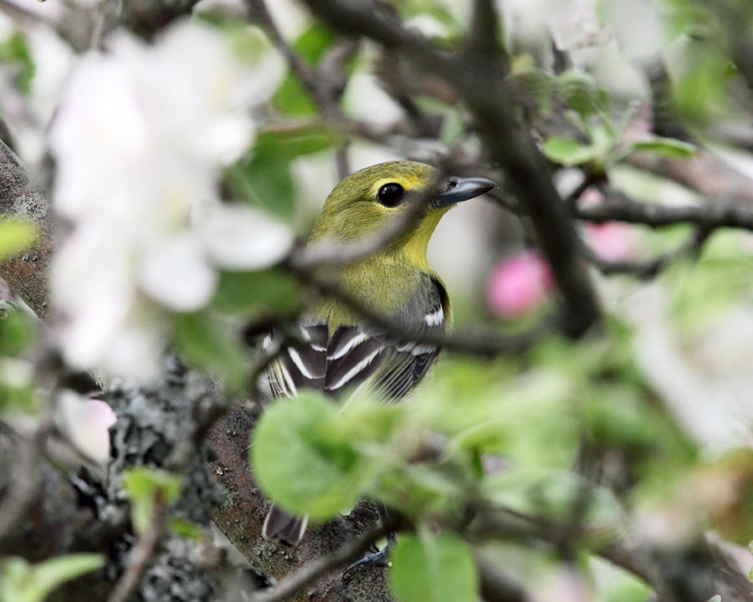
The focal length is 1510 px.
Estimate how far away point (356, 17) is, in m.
0.17
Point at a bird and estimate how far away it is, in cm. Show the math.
Pixel: (373, 288)
Opposite edges: (276, 538), (423, 164)
Apparent size = sqrt((423 - 276)^2 + (538 - 164)^2) = 402 px
Actual size: about 9.0 cm
Distance = focal length * actual size / apparent size = 1510 * 9.0 / 402 = 33.8 cm
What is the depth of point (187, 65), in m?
0.16
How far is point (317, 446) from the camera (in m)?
0.18
